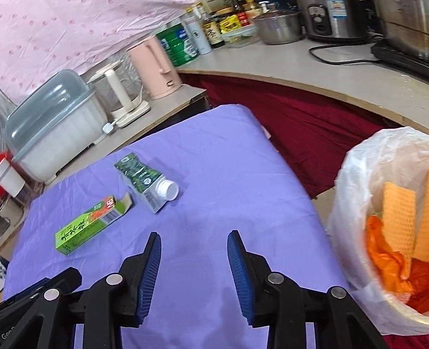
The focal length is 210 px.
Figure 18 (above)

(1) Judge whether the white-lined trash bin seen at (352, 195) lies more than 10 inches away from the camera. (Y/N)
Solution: N
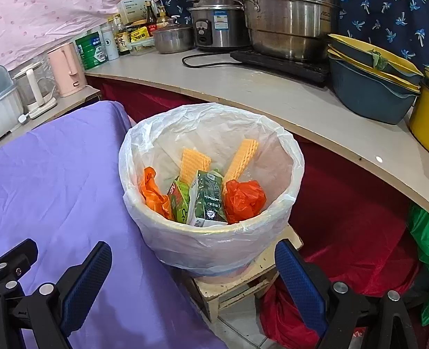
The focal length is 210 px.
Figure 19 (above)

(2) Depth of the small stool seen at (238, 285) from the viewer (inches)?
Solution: 16.4 inches
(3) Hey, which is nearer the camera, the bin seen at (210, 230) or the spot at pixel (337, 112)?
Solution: the bin seen at (210, 230)
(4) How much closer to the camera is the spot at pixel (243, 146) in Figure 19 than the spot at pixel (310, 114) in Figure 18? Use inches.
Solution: 5.8 inches
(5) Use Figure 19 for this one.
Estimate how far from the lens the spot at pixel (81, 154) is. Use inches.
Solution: 14.2 inches
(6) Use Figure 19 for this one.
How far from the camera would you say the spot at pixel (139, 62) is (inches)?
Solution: 29.4 inches
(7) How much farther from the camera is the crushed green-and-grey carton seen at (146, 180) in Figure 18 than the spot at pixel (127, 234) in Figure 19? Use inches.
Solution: 1.9 inches
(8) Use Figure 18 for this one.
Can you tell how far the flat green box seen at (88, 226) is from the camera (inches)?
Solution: 11.9 inches
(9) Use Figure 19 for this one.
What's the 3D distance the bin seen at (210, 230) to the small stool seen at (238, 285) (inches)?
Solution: 11.1 inches
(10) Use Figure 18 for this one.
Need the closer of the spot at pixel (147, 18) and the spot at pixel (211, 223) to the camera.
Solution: the spot at pixel (211, 223)
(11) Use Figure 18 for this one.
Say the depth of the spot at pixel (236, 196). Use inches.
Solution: 11.4 inches
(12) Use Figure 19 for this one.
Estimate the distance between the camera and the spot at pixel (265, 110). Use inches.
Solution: 14.1 inches
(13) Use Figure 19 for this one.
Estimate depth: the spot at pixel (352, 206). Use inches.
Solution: 15.8 inches
